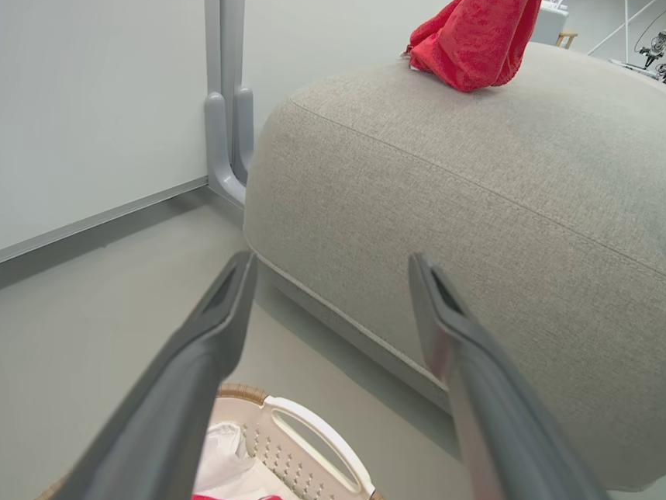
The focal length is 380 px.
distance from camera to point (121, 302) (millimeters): 576
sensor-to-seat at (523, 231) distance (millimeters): 329
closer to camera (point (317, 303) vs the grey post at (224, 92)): point (317, 303)
